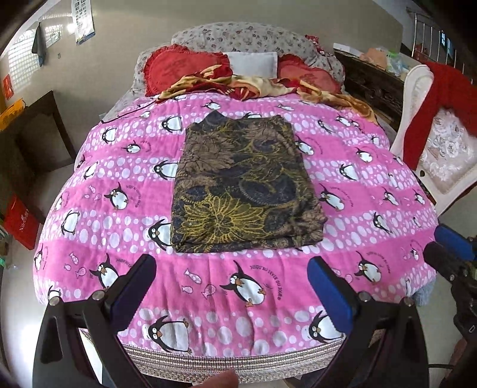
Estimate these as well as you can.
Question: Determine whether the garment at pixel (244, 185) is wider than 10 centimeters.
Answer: yep

